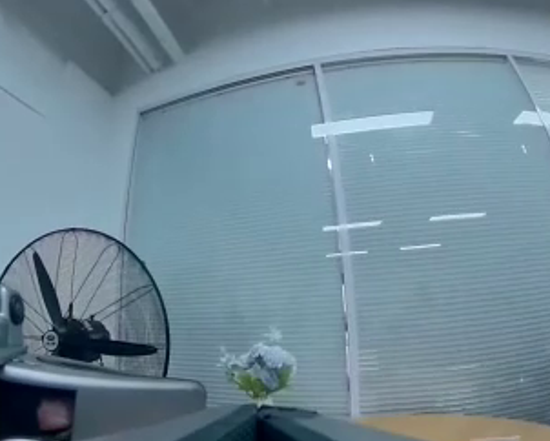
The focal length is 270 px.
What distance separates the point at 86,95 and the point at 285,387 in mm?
2092

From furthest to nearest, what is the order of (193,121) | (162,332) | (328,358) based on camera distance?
(193,121), (328,358), (162,332)

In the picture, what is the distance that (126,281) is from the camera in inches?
34.14

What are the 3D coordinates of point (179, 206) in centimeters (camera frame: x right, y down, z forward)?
(-48.4, -7.9, 136.2)

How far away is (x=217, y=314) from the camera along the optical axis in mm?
1125

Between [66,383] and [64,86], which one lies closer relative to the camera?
[66,383]

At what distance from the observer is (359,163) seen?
1.224 metres

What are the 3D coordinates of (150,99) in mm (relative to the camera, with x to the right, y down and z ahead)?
(-814, -838, 1717)

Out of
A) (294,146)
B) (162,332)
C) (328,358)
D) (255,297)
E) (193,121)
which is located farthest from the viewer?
(193,121)

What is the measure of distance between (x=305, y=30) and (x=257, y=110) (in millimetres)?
684

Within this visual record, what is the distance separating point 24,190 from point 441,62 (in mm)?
2243

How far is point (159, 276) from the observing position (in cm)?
125.7

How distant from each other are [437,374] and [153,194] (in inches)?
62.34

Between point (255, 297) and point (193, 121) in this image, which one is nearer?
point (255, 297)

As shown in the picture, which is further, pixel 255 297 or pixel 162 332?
pixel 255 297

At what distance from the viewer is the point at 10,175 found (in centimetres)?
99.4

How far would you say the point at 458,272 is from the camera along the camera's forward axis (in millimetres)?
983

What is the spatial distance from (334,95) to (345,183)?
0.508m

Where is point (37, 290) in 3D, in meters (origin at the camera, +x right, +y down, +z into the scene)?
(-0.902, 0.232, 0.807)

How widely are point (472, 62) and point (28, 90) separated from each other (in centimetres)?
241.5

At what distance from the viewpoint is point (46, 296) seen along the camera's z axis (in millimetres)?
783

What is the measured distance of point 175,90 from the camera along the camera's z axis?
1679 millimetres

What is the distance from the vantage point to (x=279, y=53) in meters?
1.575
